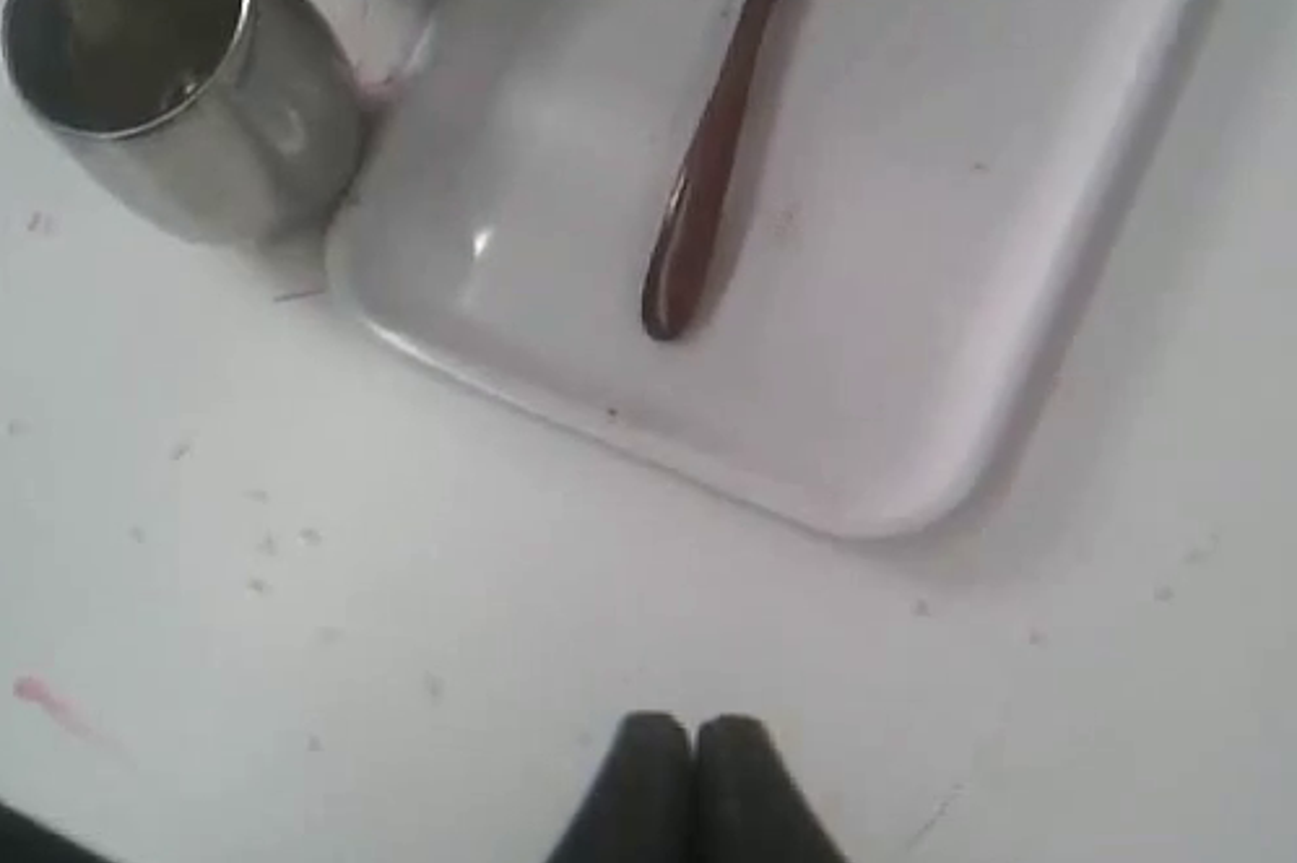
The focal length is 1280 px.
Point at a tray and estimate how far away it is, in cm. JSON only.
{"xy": [887, 458], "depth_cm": 34.6}
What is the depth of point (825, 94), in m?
0.38
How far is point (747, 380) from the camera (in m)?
0.36
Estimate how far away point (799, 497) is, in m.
0.35
